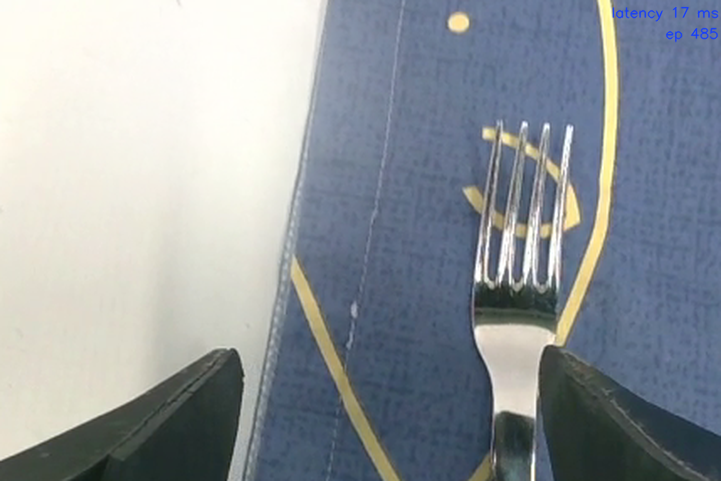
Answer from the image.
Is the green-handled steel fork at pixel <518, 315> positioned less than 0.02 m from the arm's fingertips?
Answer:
No
